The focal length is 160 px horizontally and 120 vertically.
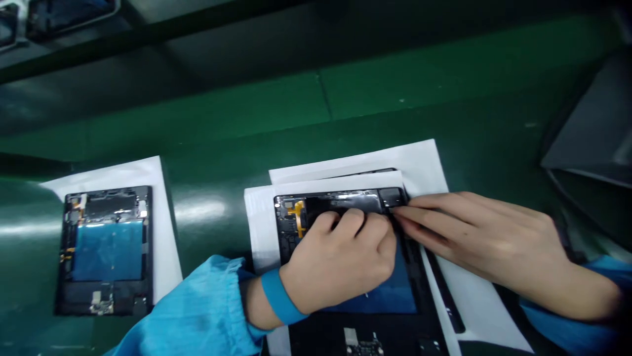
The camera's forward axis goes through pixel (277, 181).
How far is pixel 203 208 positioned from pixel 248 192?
79 mm

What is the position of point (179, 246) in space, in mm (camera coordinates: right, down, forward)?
(-143, 127, 233)

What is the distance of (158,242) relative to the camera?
23.5cm

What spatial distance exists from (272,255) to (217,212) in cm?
10.8

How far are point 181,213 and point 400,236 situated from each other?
0.969ft

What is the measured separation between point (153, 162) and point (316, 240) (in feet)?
0.929

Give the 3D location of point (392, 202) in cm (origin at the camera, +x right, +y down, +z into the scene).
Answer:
(13.9, 3.4, 19.2)

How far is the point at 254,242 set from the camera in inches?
8.33

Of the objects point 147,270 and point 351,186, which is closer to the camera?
point 351,186

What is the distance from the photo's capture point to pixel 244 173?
0.237 m

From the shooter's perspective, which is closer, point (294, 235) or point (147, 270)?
point (294, 235)

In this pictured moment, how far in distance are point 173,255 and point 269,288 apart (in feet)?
0.530

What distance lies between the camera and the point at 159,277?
22.6 cm

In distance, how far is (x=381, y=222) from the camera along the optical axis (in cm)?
14.9

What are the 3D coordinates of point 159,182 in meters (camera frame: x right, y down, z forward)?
(-0.185, 0.003, 0.250)

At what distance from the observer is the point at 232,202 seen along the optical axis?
9.18 inches

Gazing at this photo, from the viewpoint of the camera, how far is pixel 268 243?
207 millimetres

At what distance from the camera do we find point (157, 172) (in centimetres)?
25.3

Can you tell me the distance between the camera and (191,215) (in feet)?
0.783

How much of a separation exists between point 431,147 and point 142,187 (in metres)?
0.402
